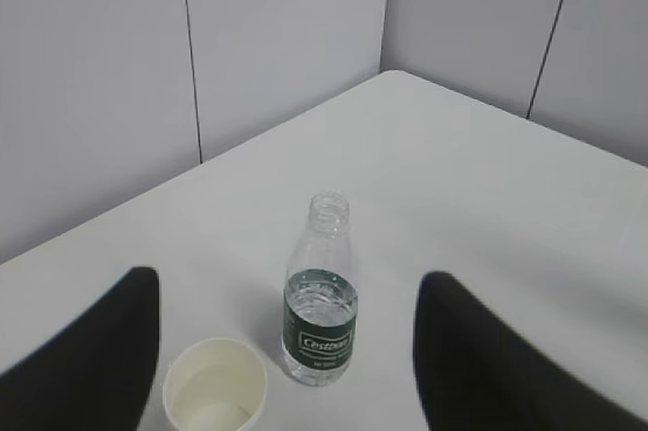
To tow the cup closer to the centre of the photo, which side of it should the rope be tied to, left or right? Right
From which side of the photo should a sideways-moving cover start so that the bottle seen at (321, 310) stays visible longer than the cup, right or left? Left
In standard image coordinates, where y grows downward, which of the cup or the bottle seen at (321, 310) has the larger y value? The cup
